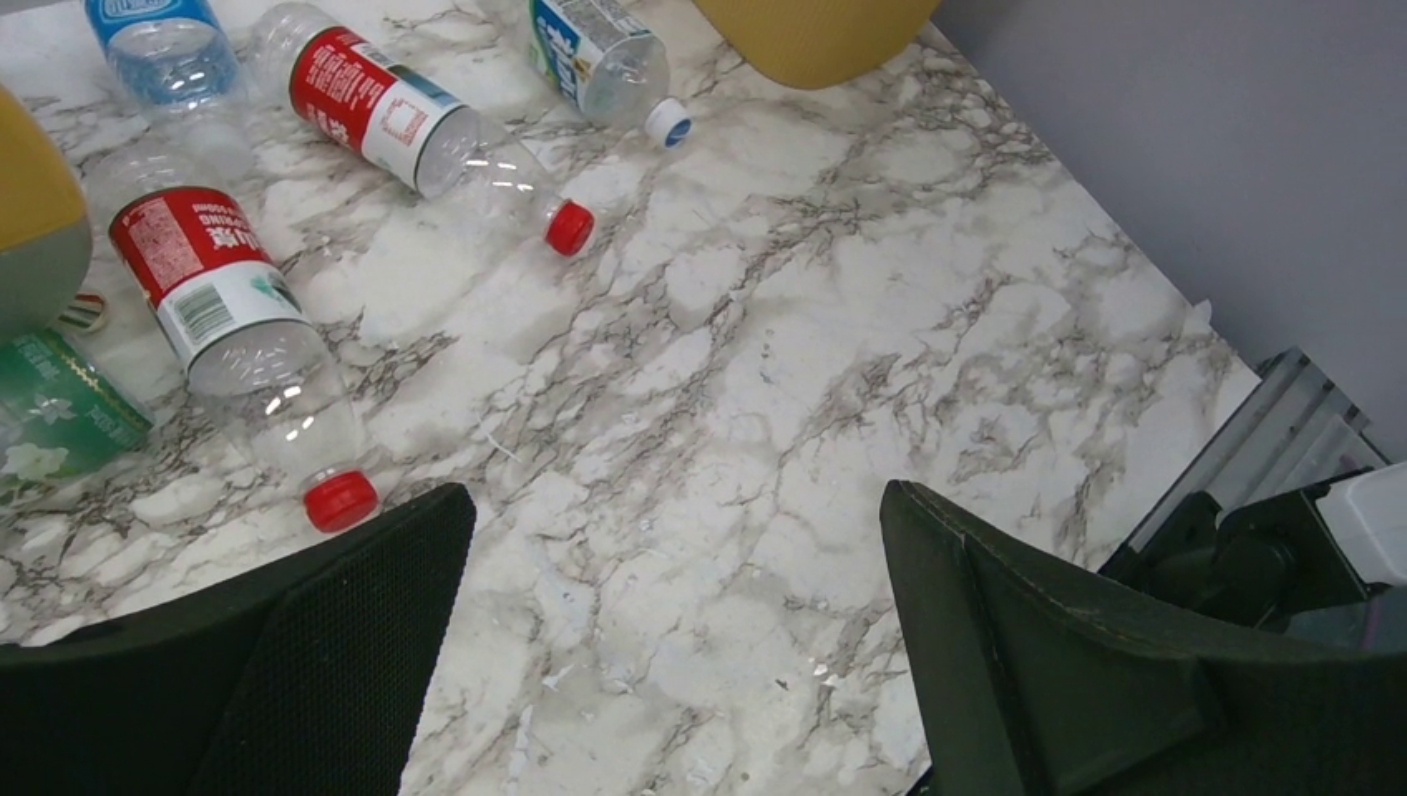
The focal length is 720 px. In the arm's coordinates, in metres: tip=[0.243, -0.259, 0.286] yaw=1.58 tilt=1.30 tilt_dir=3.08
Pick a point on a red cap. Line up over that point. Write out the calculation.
Red cap: pixel (339, 501)
Where the gripper would land: (563, 636)
Gap right in the image ≈ -0.115 m
Gap up in the image ≈ 0.056 m
Image right, in the arm's axes = (cos(yaw), sin(yaw)) = (cos(1.58), sin(1.58)) = (-0.009, 1.000)
Image up, in the arm's axes = (-sin(yaw), cos(yaw)) = (-1.000, -0.009)
Move = gap right × image right + gap up × image up = -0.115 × (-0.009, 1.000) + 0.056 × (-1.000, -0.009) = (-0.055, -0.116) m
New position = tip + move = (0.243, -0.259) + (-0.055, -0.116) = (0.188, -0.375) m
Distance to move = √((-0.055)² + (-0.116)²) = 0.128 m
Lined up to begin with (within 0.02 m)? 0.128 ≥ 0.02, so no
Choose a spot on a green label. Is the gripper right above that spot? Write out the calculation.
Green label: pixel (70, 423)
Where the gripper would land: (563, 636)
Gap right in the image ≈ -0.230 m
Gap up in the image ≈ 0.081 m
Image right, in the arm's axes = (cos(yaw), sin(yaw)) = (cos(1.58), sin(1.58)) = (-0.009, 1.000)
Image up, in the arm's axes = (-sin(yaw), cos(yaw)) = (-1.000, -0.009)
Move = gap right × image right + gap up × image up = -0.230 × (-0.009, 1.000) + 0.081 × (-1.000, -0.009) = (-0.079, -0.231) m
New position = tip + move = (0.243, -0.259) + (-0.079, -0.231) = (0.164, -0.490) m
Distance to move = √((-0.079)² + (-0.231)²) = 0.244 m
Lined up (within 0.02 m)? 0.244 ≥ 0.02, so no
